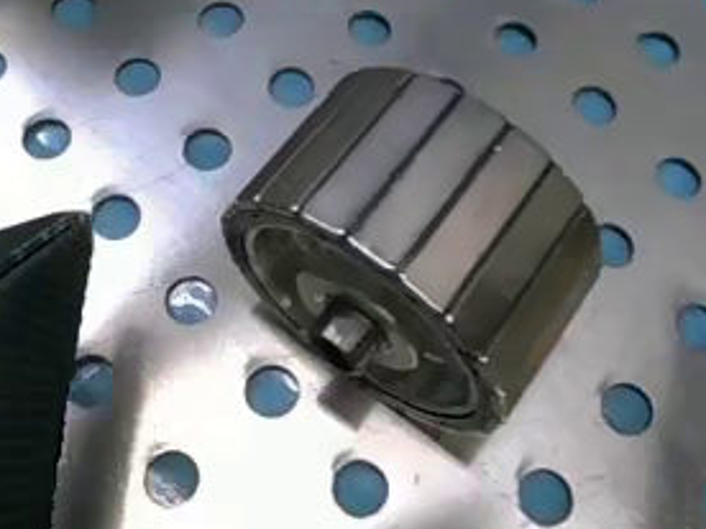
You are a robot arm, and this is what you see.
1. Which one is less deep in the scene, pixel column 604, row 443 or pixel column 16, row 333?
Pixel column 16, row 333
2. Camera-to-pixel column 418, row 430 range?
Around 123 mm
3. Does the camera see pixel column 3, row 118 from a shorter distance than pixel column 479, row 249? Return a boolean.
False
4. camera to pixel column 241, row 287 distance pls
Around 127 mm
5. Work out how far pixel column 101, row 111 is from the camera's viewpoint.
Around 135 mm
